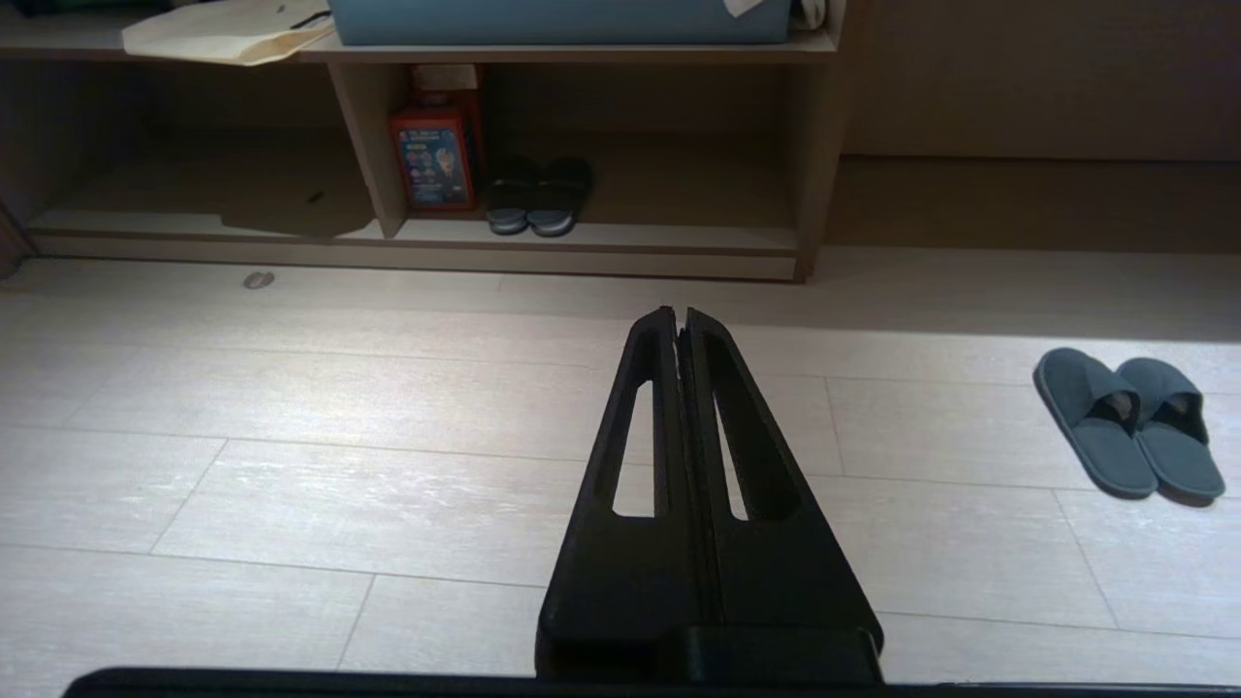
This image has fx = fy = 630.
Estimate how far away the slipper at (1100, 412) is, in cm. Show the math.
Actual span ≈ 25.7 cm
Endpoints: (1060, 348), (1150, 493)
Span in pixels = √((1150 - 1060)² + (493 - 348)²) = 171 px
Depth = focal length · actual span / span in pixels = 630 · 25.7 / 171 = 94.7 cm
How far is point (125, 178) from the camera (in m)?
1.43
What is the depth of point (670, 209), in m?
1.27
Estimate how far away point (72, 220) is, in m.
1.31
